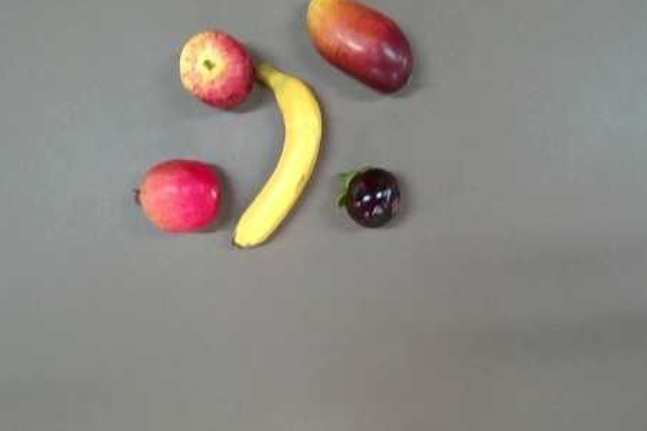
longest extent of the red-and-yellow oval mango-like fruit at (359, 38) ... 11.5cm
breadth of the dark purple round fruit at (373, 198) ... 6.1cm
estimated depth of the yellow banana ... 56.7cm
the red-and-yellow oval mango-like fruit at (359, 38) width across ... 6.3cm
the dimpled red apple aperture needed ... 7.1cm
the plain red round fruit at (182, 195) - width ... 8.2cm
